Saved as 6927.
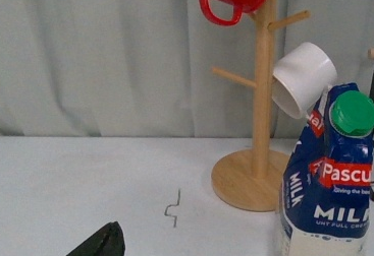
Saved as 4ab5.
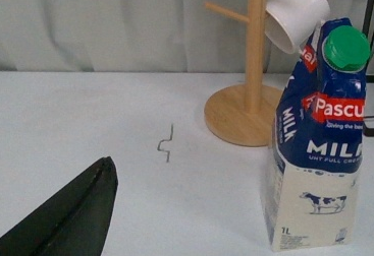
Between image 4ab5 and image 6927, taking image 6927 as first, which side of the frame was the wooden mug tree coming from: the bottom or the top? the bottom
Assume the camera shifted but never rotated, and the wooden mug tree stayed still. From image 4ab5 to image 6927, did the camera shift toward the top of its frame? yes
